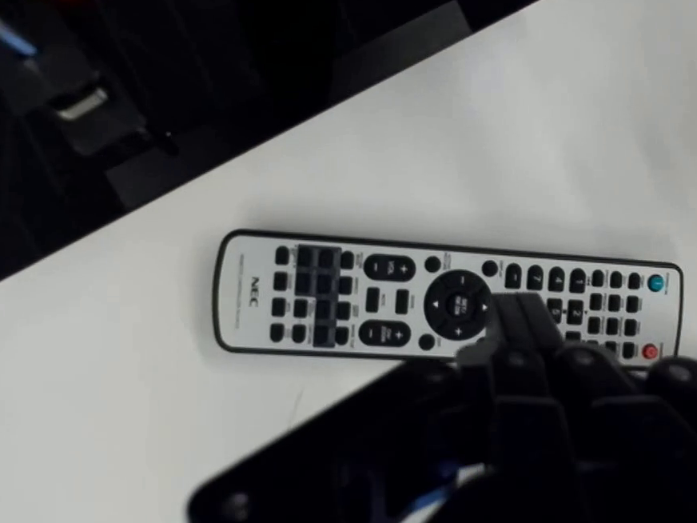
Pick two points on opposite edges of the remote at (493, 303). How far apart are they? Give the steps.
True size ≈ 21.8 cm
Edge pixels: (213, 289), (681, 313)
Apparent size = √((681 - 213)² + (313 - 289)²) = 469 px
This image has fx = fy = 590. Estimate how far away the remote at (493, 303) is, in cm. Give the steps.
Depth = focal length · true size / apparent size = 590 · 21.8 / 469 = 27.4 cm
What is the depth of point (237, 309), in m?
0.244
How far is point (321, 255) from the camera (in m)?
0.248
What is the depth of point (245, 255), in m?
0.243
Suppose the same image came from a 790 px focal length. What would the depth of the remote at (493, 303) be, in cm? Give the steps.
Depth = focal length · true size / apparent size = 790 · 21.8 / 469 = 36.7 cm
